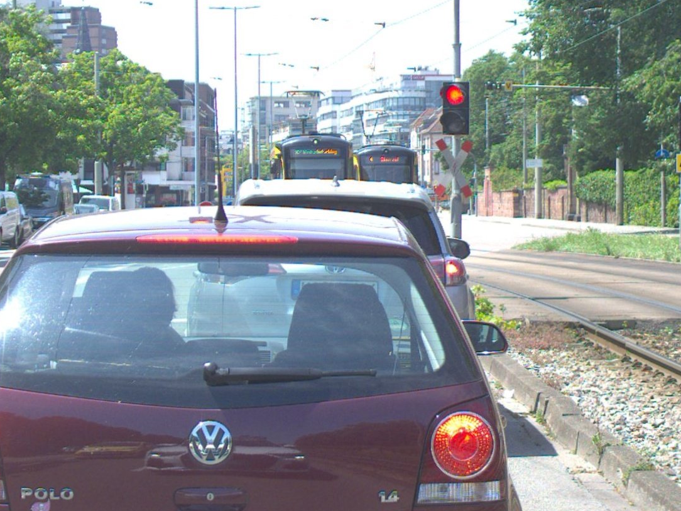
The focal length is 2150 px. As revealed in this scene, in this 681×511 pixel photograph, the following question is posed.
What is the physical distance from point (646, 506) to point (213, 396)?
6.33 meters

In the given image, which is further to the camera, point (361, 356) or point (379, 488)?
point (361, 356)

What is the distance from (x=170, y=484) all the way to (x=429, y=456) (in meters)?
0.64

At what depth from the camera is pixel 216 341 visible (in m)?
5.23

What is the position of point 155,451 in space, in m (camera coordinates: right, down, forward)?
(-0.45, 0.47, 5.23)

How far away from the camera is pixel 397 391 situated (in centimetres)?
527

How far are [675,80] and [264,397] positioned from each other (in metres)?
64.6

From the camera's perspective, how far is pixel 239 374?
17.7ft

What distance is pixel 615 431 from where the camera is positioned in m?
12.7

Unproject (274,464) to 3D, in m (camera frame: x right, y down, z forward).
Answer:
(-0.16, 0.50, 5.23)

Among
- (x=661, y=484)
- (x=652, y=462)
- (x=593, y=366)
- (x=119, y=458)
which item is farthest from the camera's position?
(x=593, y=366)

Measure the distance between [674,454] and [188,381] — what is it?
7.33 m

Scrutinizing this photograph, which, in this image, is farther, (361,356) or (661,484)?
(661,484)

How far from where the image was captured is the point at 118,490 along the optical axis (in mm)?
5204

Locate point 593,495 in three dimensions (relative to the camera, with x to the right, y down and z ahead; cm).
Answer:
(134, 127, 1147)

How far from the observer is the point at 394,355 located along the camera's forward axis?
18.3 ft

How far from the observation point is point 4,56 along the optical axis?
73.4 metres

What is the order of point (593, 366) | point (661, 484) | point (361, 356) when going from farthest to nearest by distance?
point (593, 366) → point (661, 484) → point (361, 356)

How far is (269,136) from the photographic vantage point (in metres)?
68.4

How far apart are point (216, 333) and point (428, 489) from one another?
25.5 inches

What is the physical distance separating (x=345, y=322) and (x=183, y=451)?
0.71 metres

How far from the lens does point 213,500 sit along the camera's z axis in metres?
5.19

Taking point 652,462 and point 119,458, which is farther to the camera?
point 652,462
